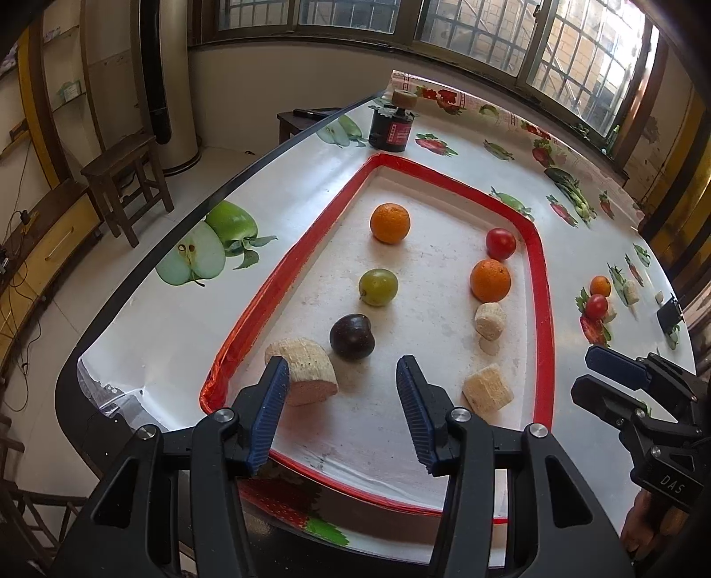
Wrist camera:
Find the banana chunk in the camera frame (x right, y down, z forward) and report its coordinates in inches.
(-0.7, 1.5, 5.1)
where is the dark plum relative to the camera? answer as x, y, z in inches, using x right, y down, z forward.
(0.2, 1.0, 6.1)
